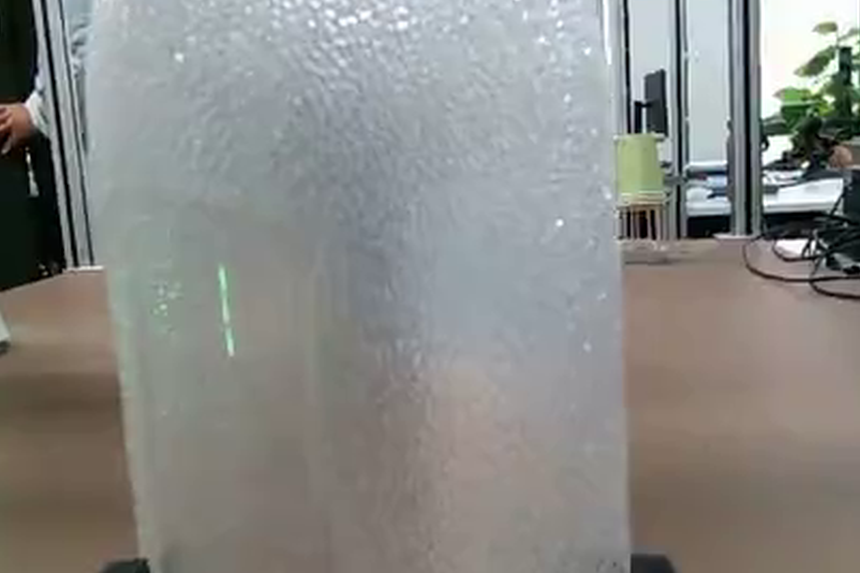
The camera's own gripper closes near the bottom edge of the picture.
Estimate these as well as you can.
The gap from the gripper tips to the bottle seen at (352, 97) is around 9.0 centimetres.
